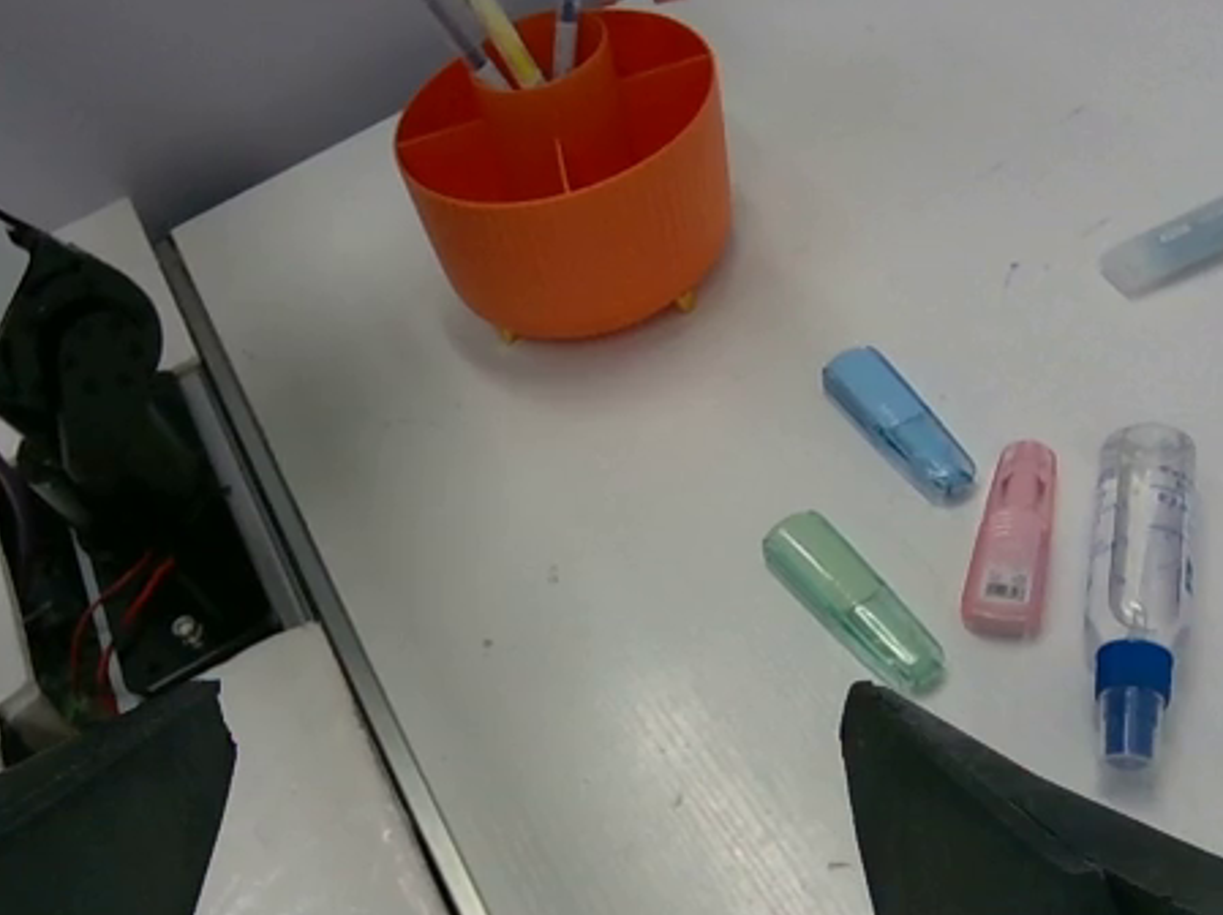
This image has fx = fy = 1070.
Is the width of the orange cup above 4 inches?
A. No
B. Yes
B. Yes
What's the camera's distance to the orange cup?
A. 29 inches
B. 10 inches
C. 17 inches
C. 17 inches
